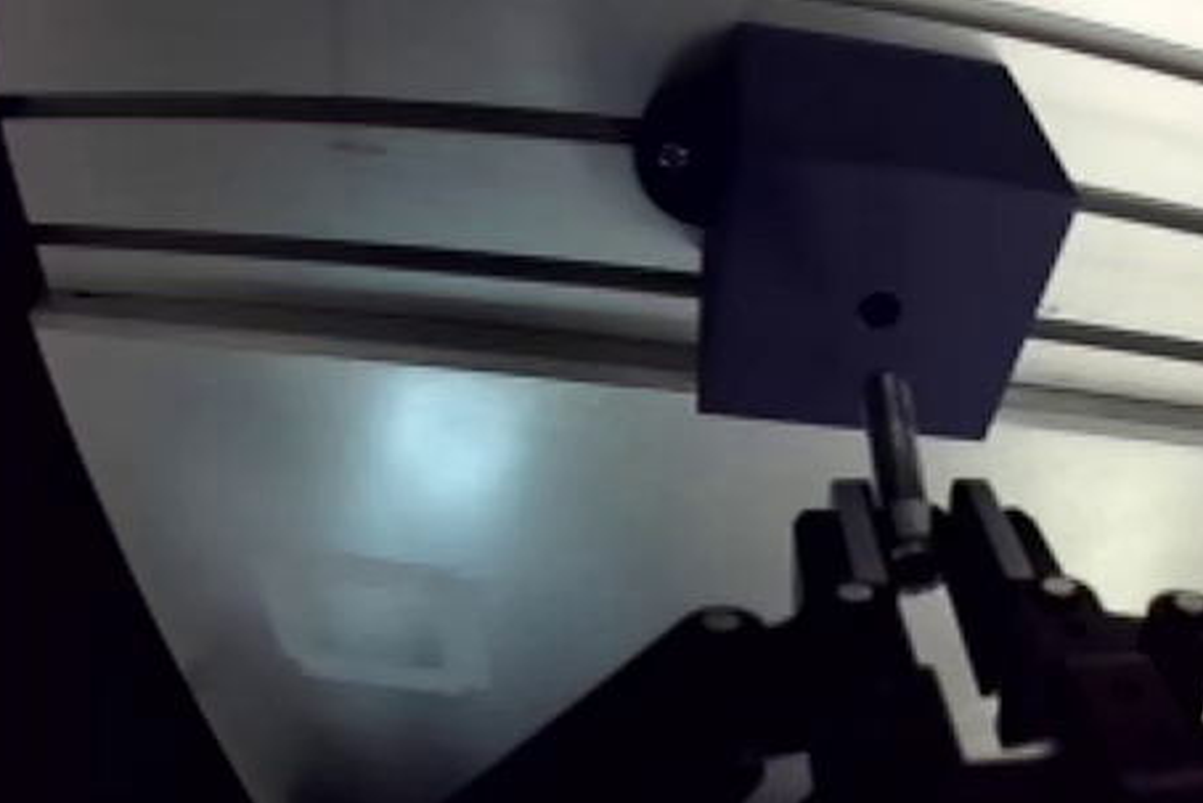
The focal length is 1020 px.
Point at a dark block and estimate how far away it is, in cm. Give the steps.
Pixel: (902, 197)
Edge pixels: (716, 217), (1056, 254)
Apparent span = sqrt((1056 - 716)^2 + (254 - 217)^2) = 342 px
Real span: about 7.5 cm
Depth = focal length * real span / apparent span = 1020 * 7.5 / 342 = 22.4 cm
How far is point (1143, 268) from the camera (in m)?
0.301
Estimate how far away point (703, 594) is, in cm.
39.6
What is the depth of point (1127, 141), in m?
0.270
